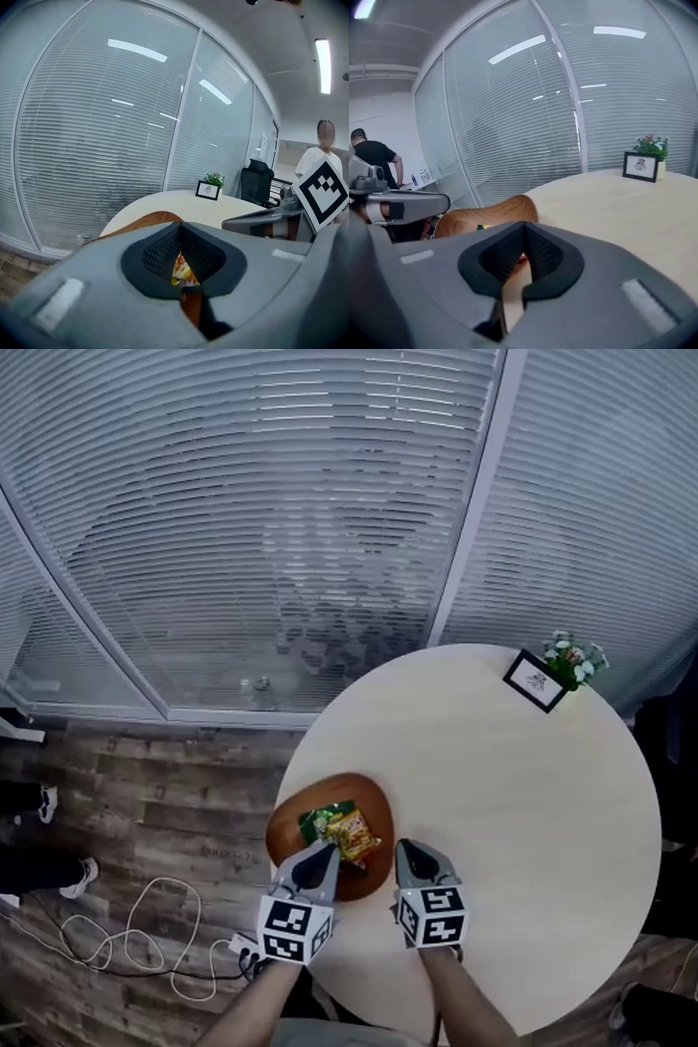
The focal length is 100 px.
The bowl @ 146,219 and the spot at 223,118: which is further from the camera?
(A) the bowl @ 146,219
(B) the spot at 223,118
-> B
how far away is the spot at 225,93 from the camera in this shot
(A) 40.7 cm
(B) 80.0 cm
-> B
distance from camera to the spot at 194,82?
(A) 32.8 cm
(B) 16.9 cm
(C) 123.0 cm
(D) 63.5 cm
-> D
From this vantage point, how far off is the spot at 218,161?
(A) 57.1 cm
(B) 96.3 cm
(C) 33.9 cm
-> B
